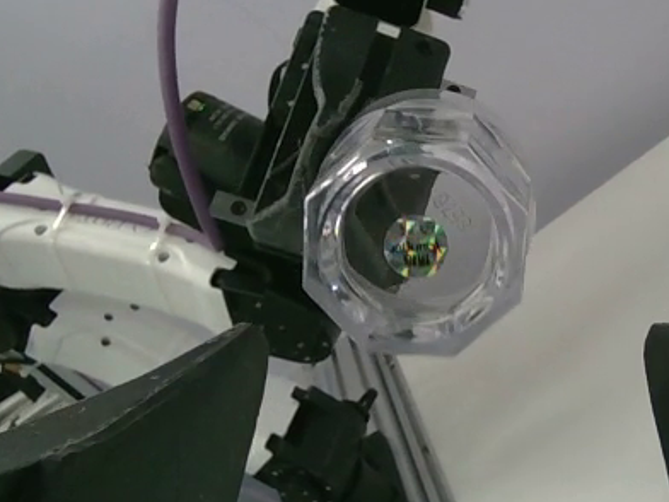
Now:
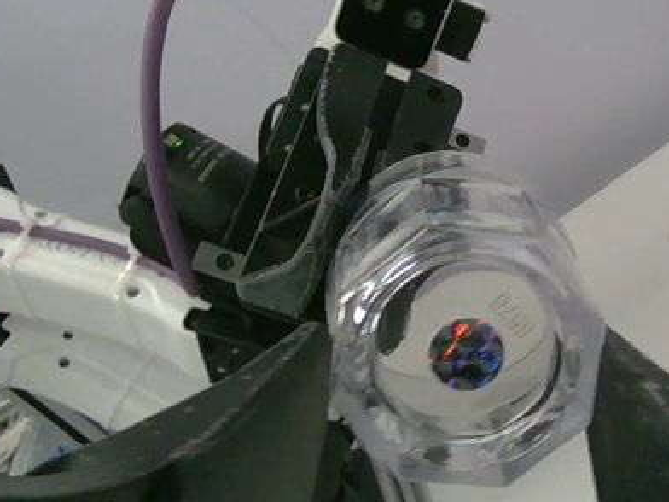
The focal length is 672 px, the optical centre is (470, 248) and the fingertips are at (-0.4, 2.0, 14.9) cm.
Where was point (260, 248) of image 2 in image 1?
[268, 193]
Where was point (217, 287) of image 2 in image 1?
[236, 238]
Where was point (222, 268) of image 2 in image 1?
[236, 214]
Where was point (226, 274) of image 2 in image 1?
[239, 218]
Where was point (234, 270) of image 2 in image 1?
[247, 215]
